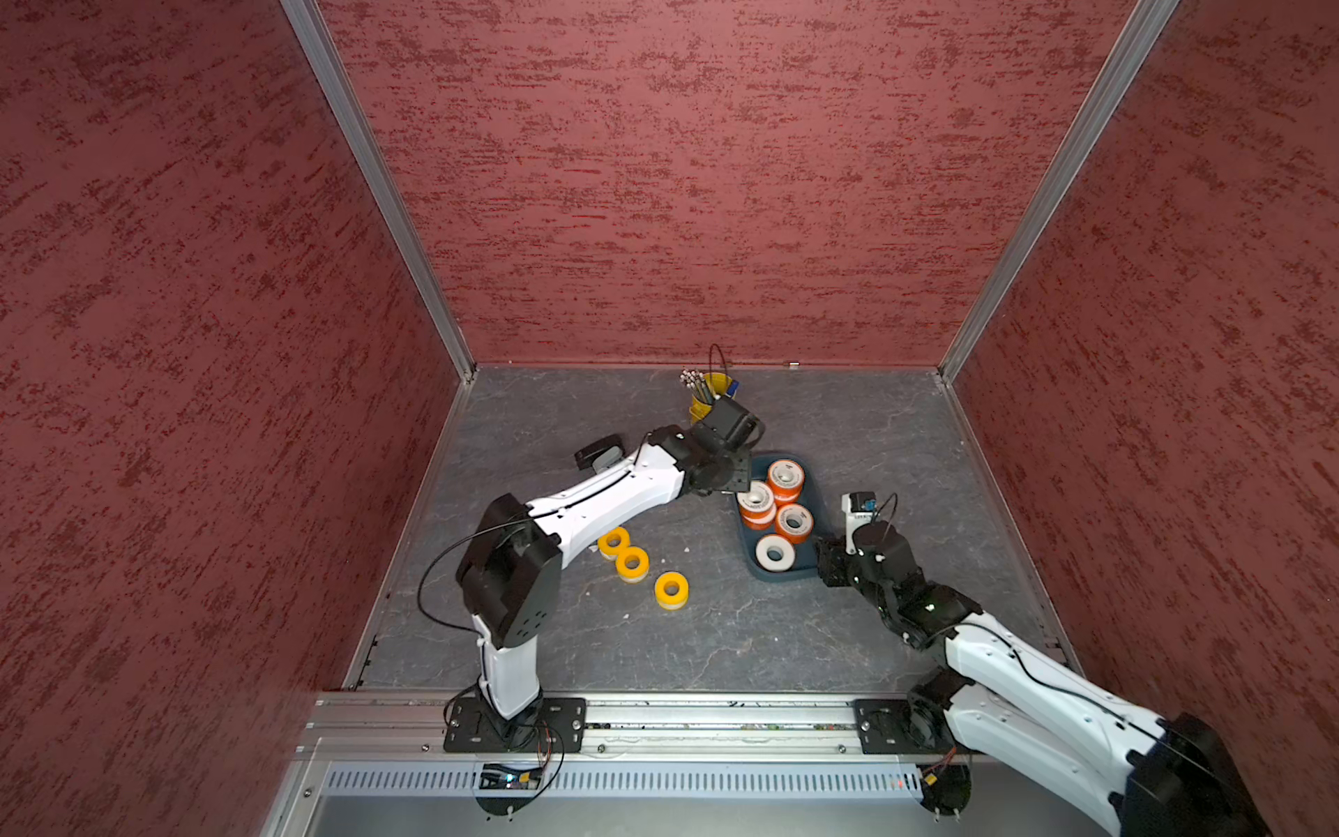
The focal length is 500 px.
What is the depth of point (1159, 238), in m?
0.72
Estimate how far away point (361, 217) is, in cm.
87.7
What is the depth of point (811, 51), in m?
0.75
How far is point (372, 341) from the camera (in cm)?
90.2
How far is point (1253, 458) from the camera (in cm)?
60.1
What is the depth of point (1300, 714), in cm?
55.4
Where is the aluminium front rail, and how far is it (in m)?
(793, 722), 0.768 m
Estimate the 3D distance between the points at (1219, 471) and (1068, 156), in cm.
55.1
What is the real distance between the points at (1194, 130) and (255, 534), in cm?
135.1
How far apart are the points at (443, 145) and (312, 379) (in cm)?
44.7
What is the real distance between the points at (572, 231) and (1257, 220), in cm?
98.7
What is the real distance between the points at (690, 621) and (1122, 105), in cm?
106.7
